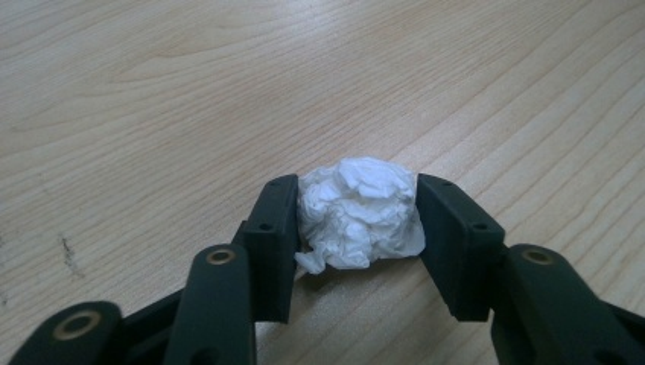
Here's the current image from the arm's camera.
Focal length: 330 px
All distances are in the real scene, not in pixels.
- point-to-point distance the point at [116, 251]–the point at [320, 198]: 2.9 inches.
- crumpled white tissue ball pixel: [358, 213]
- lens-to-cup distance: Not in the image.
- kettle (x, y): Not in this picture.
